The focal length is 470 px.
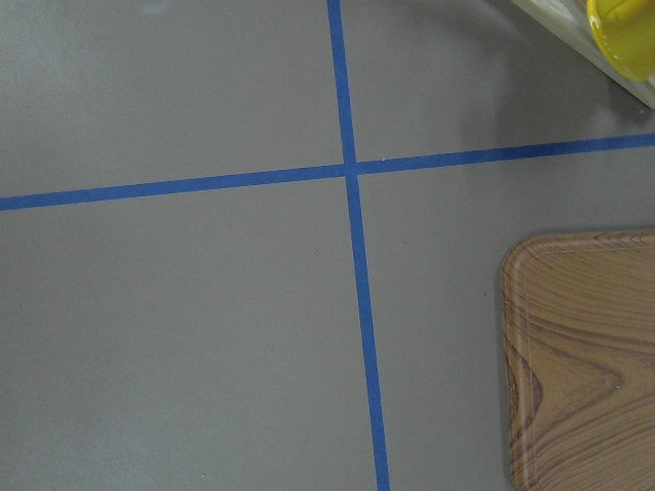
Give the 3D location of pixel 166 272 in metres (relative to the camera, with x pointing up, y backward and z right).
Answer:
(-0.020, -0.376, -0.128)

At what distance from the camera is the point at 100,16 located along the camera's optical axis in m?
0.37

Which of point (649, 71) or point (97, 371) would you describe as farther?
point (97, 371)

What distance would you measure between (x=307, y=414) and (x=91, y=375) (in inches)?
6.85

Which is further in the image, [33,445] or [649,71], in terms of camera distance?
[33,445]

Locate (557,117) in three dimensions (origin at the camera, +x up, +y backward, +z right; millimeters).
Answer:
(105, -381, 184)

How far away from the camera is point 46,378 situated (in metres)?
0.38

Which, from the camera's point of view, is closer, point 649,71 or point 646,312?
point 649,71

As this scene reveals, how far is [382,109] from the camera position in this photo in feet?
1.24

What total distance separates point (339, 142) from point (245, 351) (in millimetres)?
182

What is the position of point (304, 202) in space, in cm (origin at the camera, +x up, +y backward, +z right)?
(3.6, -37.8, -1.8)

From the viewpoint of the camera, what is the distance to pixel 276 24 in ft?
1.24

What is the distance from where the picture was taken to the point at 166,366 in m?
0.38

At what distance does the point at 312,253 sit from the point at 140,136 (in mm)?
164

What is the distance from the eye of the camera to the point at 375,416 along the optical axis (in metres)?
0.38

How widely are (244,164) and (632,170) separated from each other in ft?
1.02

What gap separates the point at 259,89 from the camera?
1.234 feet

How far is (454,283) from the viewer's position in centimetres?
37.9

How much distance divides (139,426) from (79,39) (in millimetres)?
310

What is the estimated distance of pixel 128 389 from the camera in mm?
377

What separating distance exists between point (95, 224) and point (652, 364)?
449 millimetres
